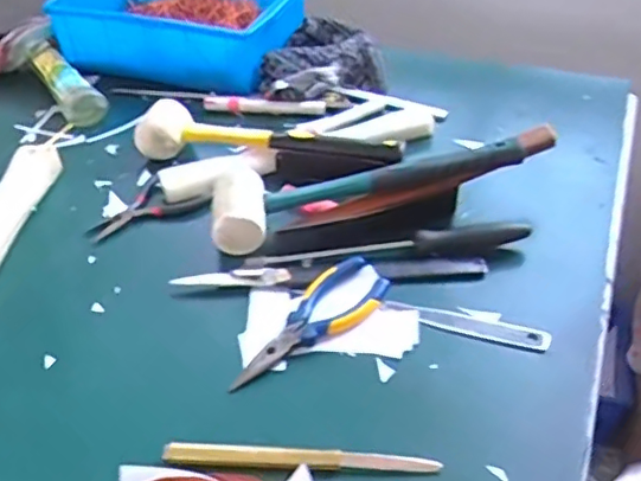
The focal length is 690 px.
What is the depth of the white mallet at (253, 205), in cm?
63.3
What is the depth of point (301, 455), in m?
0.459
